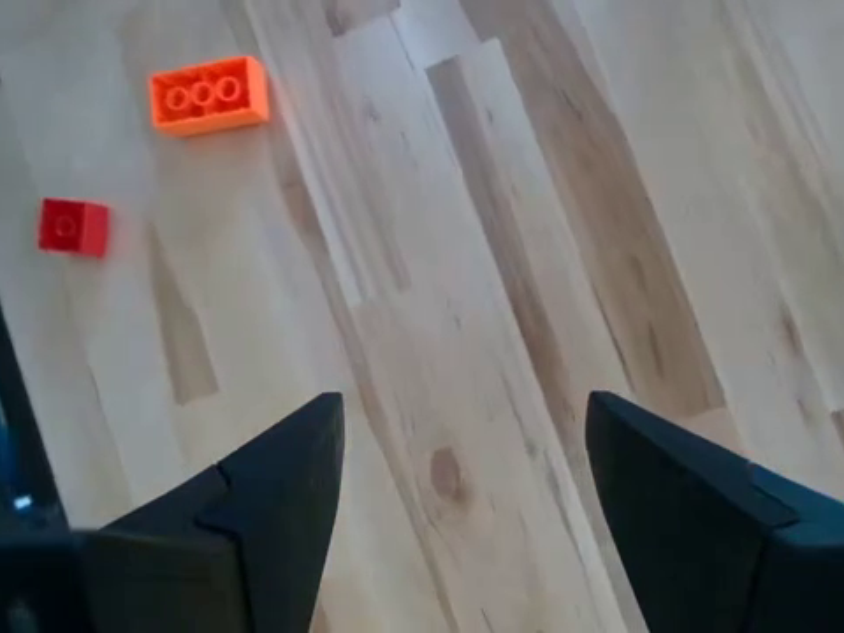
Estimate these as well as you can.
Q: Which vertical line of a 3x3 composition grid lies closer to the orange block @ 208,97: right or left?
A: left
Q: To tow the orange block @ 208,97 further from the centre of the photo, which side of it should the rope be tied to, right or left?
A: left
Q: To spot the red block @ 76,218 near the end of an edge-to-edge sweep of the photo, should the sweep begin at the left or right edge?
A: right
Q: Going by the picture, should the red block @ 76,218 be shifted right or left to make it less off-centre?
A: right
